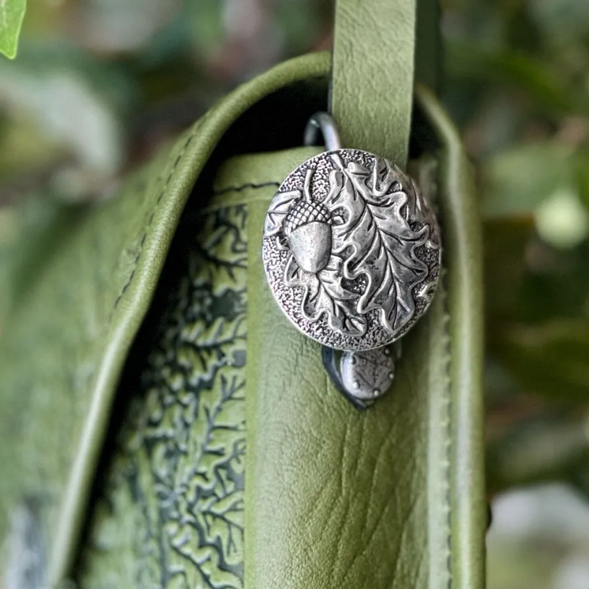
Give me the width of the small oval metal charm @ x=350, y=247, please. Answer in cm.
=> 2.9
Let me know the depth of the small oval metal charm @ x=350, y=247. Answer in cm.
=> 17.5
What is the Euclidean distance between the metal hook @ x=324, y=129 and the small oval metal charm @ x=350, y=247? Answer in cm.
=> 2.3
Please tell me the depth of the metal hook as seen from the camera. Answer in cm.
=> 18.4
